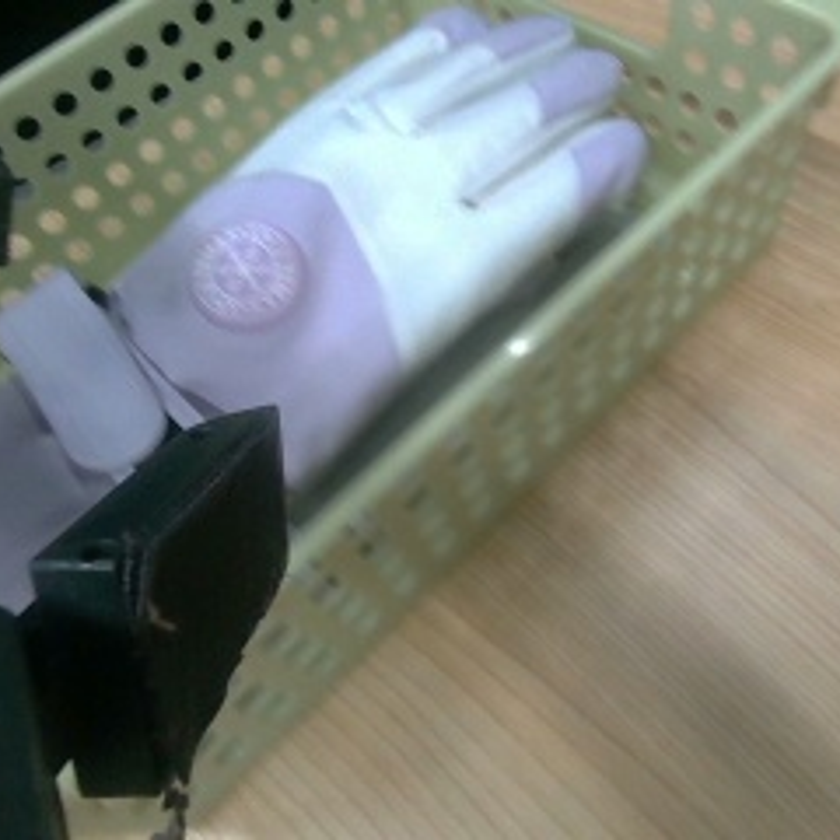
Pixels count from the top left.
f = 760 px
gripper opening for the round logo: 2.9 centimeters
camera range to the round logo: 19.9 centimeters
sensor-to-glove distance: 20.8 centimeters
